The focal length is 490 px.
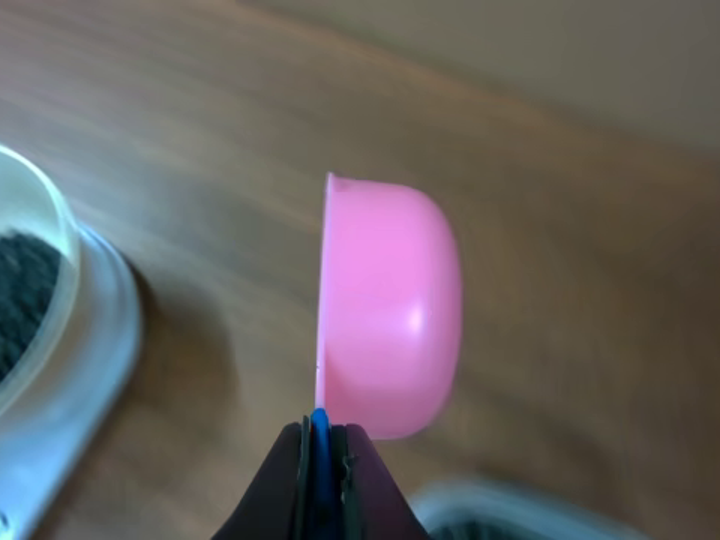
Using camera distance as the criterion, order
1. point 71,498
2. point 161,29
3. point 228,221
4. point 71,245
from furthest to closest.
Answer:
1. point 161,29
2. point 228,221
3. point 71,498
4. point 71,245

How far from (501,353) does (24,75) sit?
431 mm

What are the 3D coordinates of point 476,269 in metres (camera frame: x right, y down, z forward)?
(0.078, -0.001, 0.337)

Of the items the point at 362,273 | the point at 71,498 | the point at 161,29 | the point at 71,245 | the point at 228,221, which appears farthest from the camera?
the point at 161,29

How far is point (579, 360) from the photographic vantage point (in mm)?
317

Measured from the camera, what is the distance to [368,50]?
1.337 feet

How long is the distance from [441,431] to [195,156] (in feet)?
0.850

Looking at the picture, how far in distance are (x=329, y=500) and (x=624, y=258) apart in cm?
33.0

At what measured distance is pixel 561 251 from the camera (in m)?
0.346

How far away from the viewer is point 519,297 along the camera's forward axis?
1.085 ft

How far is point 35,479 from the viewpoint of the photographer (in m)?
0.250

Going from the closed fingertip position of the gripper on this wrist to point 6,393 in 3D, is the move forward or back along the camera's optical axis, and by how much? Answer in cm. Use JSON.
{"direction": "forward", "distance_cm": 9.8}

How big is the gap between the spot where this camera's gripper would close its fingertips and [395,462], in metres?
0.209

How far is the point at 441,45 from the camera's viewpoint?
39.4cm

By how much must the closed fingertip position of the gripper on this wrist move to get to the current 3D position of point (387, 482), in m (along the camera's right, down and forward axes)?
(0.011, -0.004, -0.025)

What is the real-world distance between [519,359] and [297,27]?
12.69 inches

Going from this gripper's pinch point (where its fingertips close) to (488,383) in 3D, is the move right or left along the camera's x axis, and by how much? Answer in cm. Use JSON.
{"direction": "right", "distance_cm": 8.6}

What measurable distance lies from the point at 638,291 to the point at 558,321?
0.061 meters

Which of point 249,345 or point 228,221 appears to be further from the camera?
point 228,221

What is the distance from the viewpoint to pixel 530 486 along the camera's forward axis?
286mm

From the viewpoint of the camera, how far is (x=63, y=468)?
260 millimetres

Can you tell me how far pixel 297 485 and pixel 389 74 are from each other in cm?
38.3

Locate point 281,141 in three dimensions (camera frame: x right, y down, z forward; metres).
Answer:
(-0.061, -0.098, 0.368)

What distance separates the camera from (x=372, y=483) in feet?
0.225

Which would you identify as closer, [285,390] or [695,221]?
[285,390]

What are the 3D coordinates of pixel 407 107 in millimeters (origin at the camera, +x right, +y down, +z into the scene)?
(37, -129, 387)
